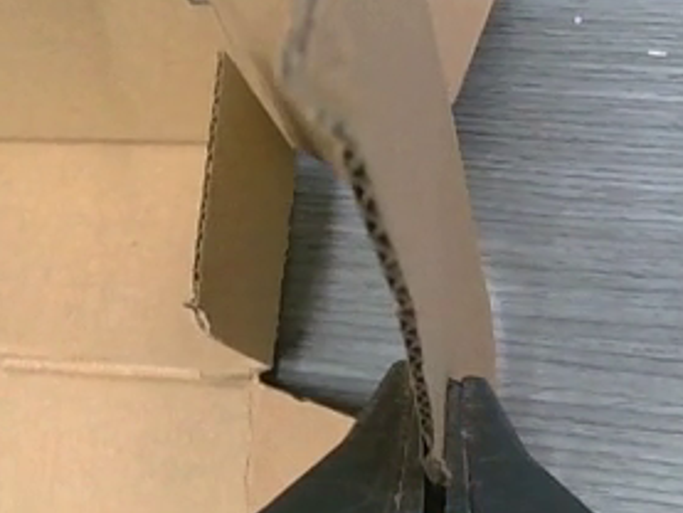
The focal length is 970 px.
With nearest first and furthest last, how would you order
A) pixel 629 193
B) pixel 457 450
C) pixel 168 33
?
pixel 457 450, pixel 168 33, pixel 629 193

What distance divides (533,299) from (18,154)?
0.142 metres

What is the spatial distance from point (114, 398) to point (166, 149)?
6.5 cm

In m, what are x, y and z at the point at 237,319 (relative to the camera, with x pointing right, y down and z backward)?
(-0.023, 0.014, -0.225)

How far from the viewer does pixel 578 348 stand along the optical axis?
22.4 centimetres

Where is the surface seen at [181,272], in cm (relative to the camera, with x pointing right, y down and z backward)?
(-4.0, 0.4, -25.0)

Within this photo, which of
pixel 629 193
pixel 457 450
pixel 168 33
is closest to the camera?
pixel 457 450

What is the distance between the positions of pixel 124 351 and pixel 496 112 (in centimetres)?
11.1

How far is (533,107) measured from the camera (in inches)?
9.36

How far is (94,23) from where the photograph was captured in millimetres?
203

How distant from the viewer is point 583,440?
220 millimetres

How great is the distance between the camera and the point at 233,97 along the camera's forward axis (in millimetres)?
212

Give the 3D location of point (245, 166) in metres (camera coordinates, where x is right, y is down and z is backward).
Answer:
(-0.021, -0.020, -0.221)

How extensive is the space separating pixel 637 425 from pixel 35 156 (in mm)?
170

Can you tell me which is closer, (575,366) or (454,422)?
(454,422)

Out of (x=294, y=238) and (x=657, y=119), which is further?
(x=294, y=238)

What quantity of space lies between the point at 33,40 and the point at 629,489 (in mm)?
164

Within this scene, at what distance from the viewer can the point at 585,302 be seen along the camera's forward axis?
226 mm

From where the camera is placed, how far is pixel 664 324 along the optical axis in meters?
0.219

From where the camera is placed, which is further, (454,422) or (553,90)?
(553,90)

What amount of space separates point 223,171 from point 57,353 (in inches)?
3.05

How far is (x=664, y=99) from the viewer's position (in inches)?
8.99

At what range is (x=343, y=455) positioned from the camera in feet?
0.351
